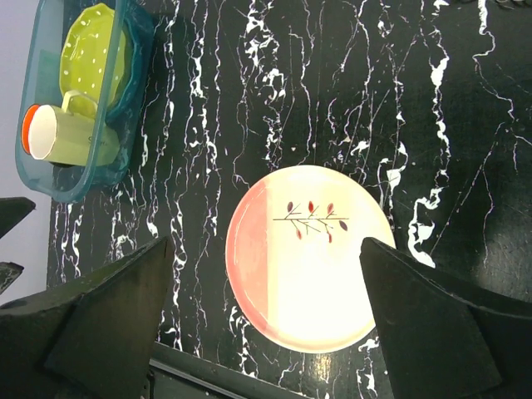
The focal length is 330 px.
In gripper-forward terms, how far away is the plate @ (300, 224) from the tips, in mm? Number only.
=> 142
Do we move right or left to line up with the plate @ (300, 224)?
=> right
